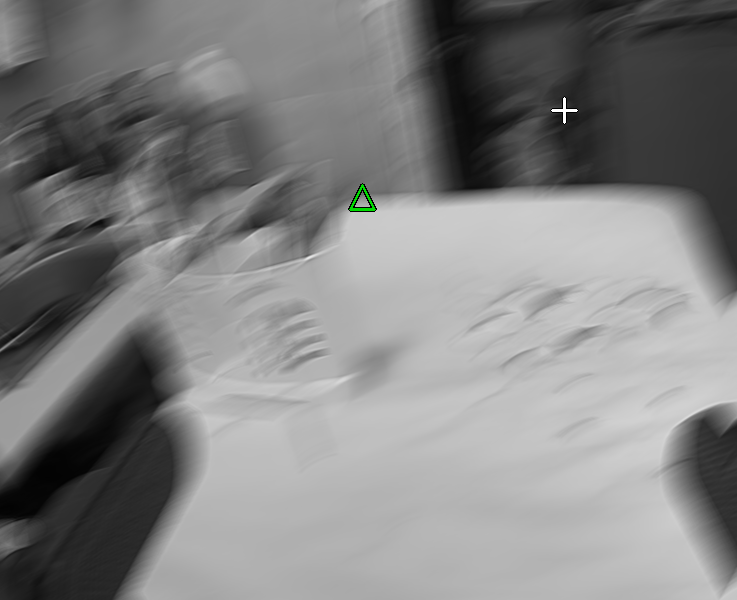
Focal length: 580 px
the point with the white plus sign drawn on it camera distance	70 inches
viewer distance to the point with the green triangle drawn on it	41 inches
